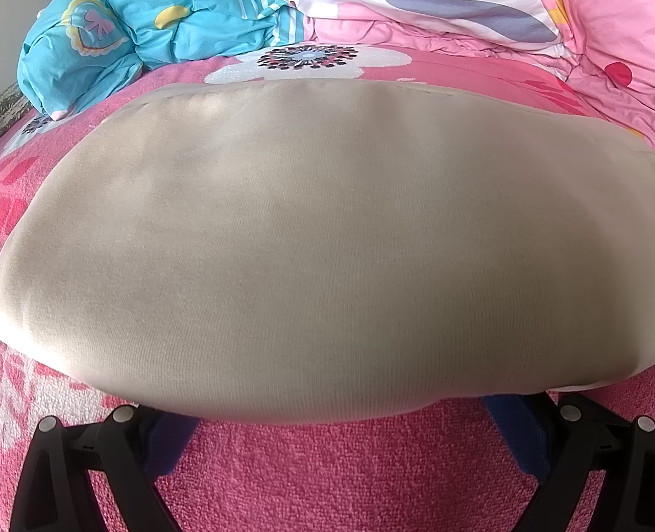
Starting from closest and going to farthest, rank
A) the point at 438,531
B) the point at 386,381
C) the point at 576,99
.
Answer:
the point at 386,381, the point at 438,531, the point at 576,99

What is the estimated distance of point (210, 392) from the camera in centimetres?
6.2

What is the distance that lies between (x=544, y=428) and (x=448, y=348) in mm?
40

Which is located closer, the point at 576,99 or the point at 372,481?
the point at 372,481

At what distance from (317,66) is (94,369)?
0.391 m

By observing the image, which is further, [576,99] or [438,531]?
[576,99]

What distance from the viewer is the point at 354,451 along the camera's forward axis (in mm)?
108

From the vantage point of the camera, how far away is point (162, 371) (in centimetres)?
6.3

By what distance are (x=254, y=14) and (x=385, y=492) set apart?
582 mm

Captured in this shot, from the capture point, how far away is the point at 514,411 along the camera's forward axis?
0.074 metres

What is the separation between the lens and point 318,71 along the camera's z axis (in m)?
0.322

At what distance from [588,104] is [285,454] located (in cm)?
63.2

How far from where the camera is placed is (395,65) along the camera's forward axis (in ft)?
1.095

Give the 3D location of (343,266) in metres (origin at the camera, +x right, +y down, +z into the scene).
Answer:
(0.004, 0.000, 0.073)

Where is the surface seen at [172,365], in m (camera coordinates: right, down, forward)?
(-0.035, 0.022, 0.063)

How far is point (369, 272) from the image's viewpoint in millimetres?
72

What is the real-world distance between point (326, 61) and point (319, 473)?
0.428 m

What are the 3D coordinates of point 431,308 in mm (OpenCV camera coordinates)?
(23, 9, 65)

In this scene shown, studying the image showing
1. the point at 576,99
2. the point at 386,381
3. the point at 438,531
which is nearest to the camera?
the point at 386,381

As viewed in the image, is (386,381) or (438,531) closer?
(386,381)

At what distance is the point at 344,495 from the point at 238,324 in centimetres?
8.4

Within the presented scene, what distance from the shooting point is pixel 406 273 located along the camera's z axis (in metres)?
0.071

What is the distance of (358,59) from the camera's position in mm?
348
